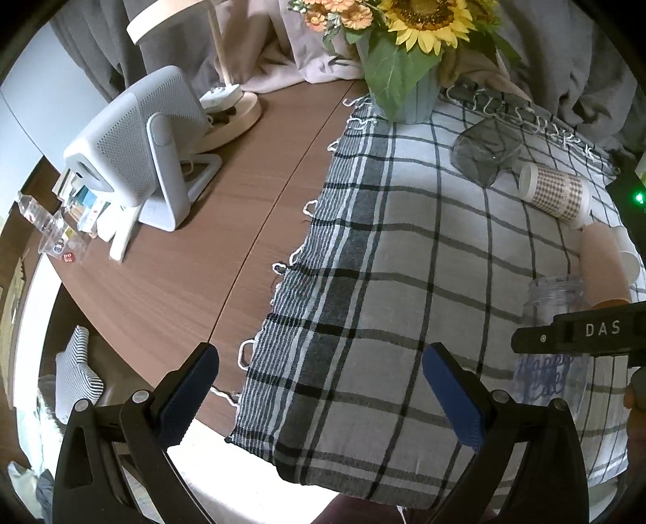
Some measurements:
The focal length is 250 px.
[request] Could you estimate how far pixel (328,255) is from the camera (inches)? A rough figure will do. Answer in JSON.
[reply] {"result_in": 9}
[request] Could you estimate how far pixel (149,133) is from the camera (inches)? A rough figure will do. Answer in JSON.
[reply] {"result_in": 7}
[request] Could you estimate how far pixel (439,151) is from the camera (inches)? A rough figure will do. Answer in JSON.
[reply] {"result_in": 11}
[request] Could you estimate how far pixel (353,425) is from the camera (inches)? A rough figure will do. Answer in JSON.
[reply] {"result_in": 7}
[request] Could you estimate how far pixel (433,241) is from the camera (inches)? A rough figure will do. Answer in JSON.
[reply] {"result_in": 9}
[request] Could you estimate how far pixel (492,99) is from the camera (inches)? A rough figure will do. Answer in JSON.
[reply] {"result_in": 11}
